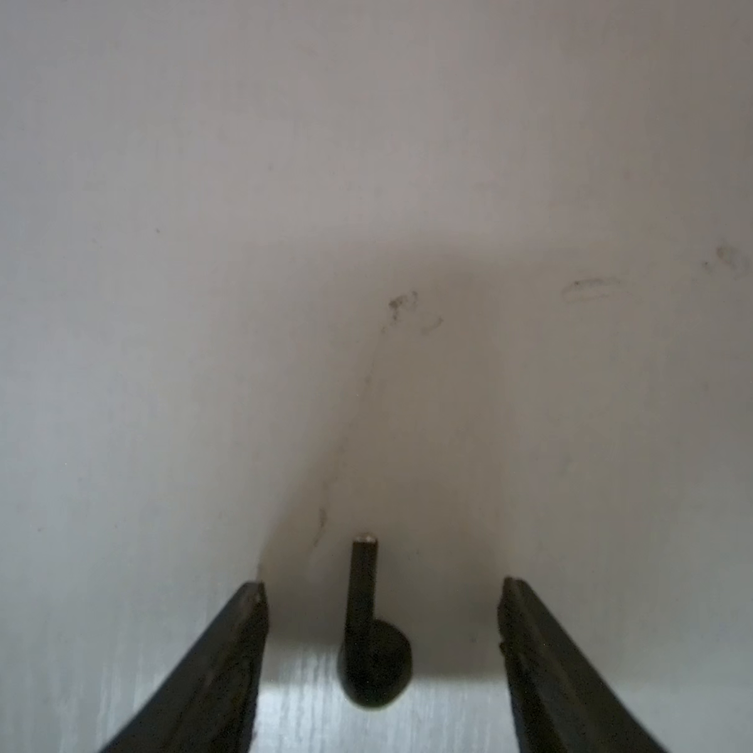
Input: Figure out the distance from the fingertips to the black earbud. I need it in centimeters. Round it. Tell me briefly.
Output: It measures 1 cm.
